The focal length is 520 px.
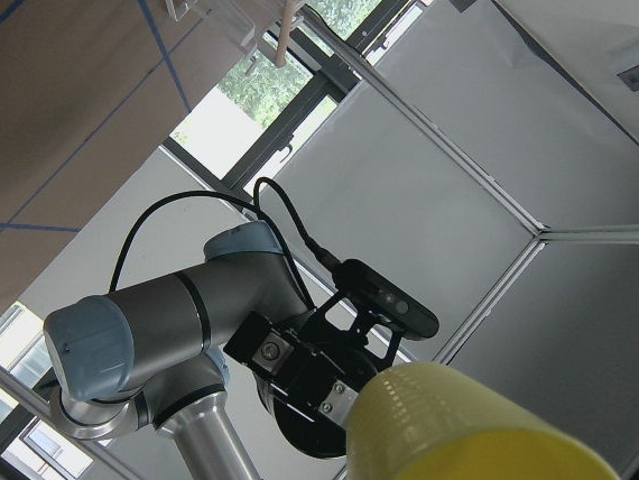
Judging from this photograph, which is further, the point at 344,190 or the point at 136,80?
the point at 344,190

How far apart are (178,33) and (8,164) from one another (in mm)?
351

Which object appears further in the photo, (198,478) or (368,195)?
(368,195)

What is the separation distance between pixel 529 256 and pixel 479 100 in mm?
1628

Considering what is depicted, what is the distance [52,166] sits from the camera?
851 millimetres

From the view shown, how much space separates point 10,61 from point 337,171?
213.4 centimetres

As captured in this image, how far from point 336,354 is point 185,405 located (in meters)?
0.354

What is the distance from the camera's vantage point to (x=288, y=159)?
8.647 feet

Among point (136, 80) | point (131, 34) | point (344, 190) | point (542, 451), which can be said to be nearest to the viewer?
point (542, 451)

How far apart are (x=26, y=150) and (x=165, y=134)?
546 millimetres

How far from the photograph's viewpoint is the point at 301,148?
8.672ft

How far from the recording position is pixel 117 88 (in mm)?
837

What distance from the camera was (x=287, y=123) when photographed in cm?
275.7

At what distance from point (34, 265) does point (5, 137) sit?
0.580 m

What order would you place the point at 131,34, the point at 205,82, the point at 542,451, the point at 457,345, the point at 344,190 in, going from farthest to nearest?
the point at 344,190
the point at 457,345
the point at 205,82
the point at 131,34
the point at 542,451

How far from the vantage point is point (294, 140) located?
2.780 metres

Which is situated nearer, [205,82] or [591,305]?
[205,82]

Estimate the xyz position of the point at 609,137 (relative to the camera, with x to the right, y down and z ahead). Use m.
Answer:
(1.593, -0.564, 2.869)

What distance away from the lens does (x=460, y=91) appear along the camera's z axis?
2781 mm

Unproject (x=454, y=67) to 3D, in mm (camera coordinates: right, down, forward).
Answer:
(718, -915, 2781)

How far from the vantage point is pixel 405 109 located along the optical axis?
1.384 metres

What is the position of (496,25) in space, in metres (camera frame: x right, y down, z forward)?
(0.949, -1.155, 2.811)

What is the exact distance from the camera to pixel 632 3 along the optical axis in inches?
86.73
